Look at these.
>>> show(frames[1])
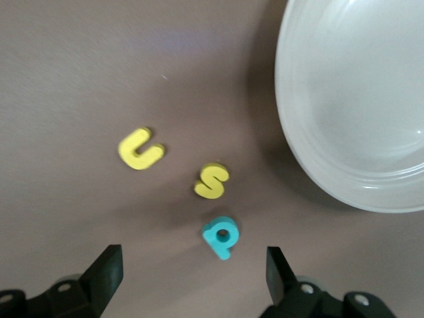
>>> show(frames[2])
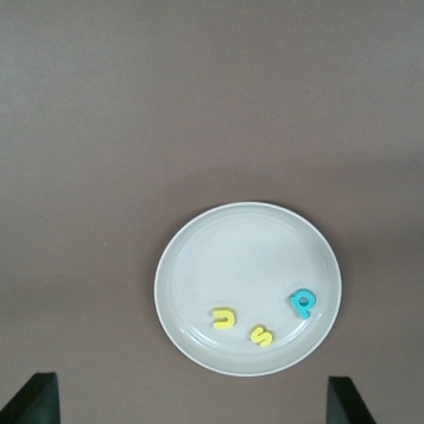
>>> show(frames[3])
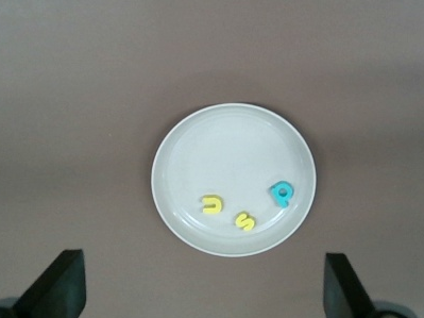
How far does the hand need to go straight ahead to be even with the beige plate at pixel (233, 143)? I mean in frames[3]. 13.4 inches
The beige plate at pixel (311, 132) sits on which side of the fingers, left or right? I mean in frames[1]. Right
